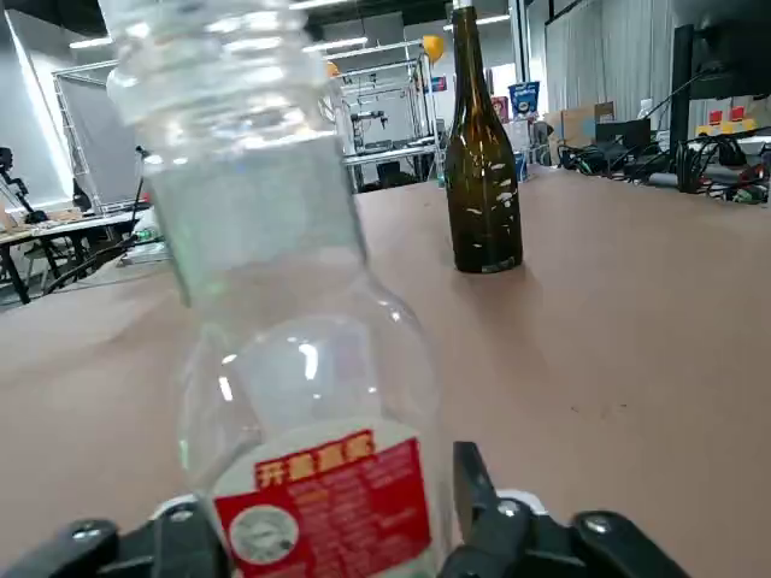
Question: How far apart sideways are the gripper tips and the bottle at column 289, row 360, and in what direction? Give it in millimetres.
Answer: Left 12 millimetres.

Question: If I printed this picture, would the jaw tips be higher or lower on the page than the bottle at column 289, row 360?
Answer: Lower.

